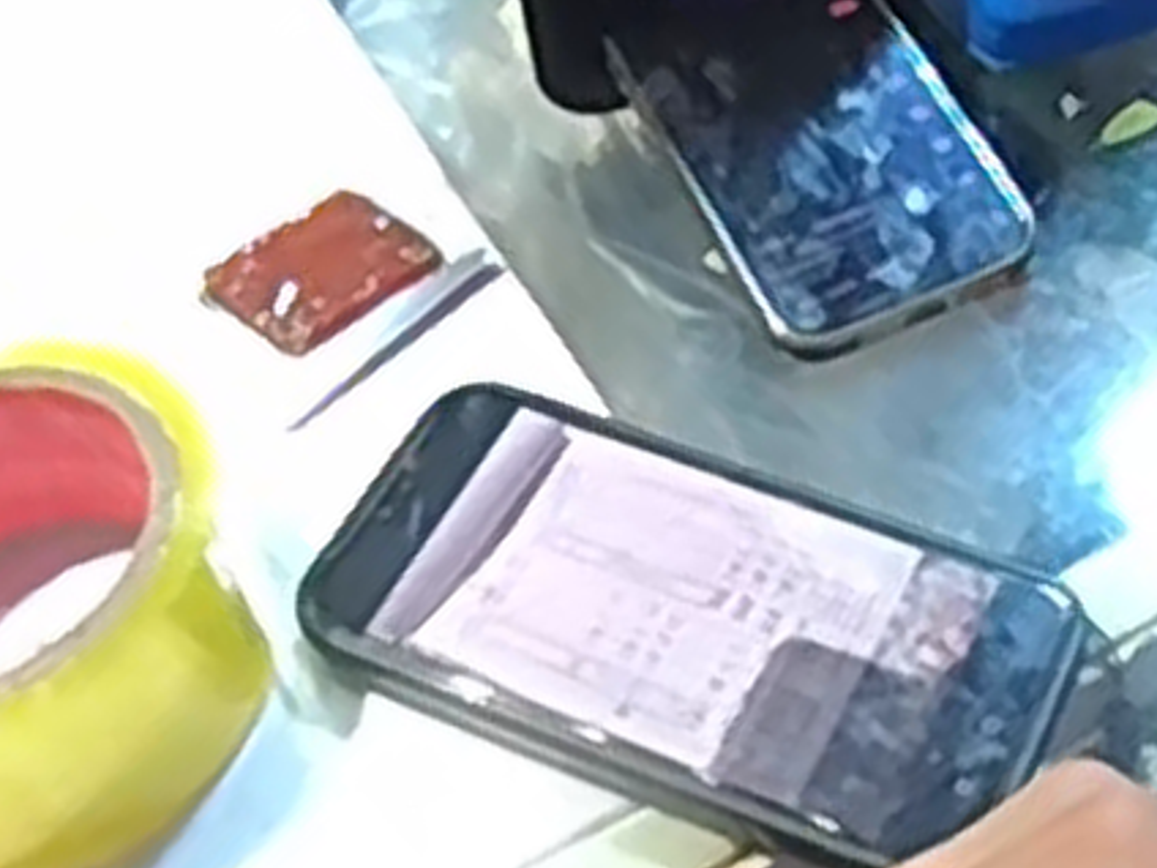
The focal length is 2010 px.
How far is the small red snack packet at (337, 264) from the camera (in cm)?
51.3
